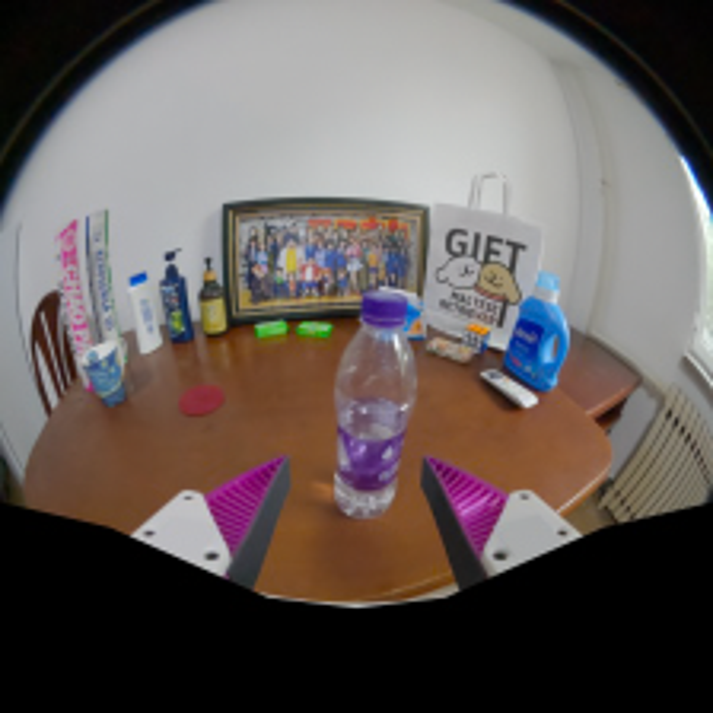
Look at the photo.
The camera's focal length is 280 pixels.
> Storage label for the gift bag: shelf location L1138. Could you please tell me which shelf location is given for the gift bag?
Shelf location L1138
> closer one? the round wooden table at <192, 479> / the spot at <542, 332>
round wooden table
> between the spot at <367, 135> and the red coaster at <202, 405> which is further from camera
spot at <367, 135>
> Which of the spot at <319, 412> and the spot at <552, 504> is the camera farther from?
spot at <319, 412>
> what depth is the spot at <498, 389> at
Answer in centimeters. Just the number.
49.8
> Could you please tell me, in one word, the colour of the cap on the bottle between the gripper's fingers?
Purple
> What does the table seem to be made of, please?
The table seems to be made of wood.
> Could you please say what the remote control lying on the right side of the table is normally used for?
Operating a device from a distance
